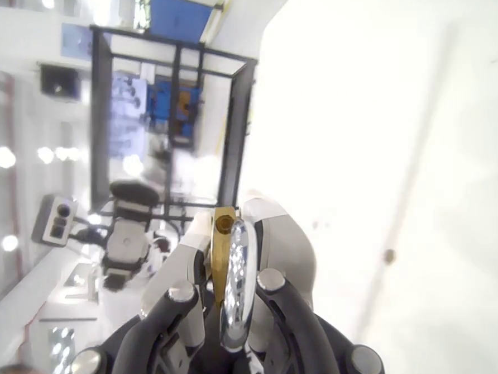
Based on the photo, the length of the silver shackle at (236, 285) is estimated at 4.6 cm.
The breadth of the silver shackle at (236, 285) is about 1.0 cm.
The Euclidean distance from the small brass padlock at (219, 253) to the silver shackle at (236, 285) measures 1.7 cm.
